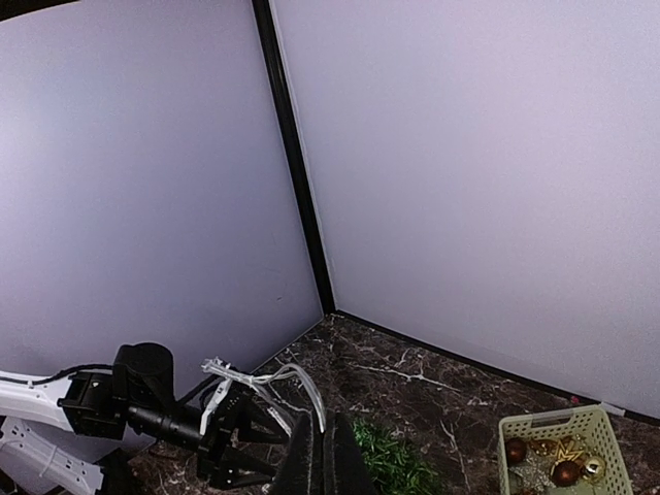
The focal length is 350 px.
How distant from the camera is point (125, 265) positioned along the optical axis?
64.3 cm

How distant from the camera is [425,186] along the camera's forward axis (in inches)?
26.74

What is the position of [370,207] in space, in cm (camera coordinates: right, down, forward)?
(11.6, -9.4, 81.0)

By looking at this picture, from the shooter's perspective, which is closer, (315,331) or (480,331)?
(480,331)

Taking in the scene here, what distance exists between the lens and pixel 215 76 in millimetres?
703

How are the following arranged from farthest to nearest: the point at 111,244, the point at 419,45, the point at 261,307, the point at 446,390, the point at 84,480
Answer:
the point at 261,307 > the point at 446,390 > the point at 111,244 > the point at 419,45 > the point at 84,480

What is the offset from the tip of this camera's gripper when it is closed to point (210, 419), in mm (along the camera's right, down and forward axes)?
(-124, 141, 261)

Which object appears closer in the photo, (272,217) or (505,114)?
(505,114)

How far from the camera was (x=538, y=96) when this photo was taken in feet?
1.46

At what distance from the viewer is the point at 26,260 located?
49.2cm

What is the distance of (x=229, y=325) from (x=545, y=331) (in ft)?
2.38

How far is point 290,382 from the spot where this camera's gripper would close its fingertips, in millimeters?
770

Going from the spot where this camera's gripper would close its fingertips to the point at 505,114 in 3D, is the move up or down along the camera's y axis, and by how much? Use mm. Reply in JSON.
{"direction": "up", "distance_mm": 272}

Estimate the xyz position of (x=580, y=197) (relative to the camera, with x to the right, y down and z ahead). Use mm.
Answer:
(422, -83, 464)

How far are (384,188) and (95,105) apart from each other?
2.034 ft

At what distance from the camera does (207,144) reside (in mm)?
728

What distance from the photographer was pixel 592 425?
0.46m

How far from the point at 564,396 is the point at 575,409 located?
135 mm

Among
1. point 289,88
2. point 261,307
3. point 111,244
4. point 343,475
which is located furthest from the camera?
point 261,307

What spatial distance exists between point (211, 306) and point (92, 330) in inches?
11.46

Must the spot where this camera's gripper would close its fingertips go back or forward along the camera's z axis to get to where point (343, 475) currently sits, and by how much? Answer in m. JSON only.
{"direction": "back", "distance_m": 0.032}

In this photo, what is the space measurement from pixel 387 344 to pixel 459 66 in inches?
25.96

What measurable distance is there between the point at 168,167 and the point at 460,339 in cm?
75.8

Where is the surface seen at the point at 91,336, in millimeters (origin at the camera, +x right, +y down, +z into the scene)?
(-470, 181, 604)

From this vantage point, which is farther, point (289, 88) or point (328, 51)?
point (289, 88)

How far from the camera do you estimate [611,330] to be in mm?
491

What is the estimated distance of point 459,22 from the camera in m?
0.48
